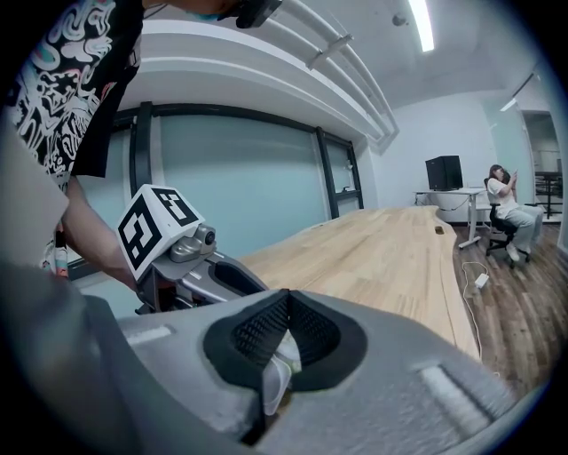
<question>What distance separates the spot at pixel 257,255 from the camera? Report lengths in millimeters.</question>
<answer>Approximately 590 mm.</answer>
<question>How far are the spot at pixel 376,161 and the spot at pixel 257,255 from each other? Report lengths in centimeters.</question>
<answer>Approximately 290.7 cm.</answer>
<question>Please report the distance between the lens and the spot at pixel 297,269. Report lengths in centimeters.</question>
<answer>Approximately 39.1 cm.</answer>
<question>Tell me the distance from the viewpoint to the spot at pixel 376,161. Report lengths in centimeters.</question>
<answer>Approximately 225.1 cm.</answer>
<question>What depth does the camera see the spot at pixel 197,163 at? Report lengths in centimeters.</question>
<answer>Approximately 79.8 cm.</answer>
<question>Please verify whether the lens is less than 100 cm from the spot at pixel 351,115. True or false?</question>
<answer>False.</answer>
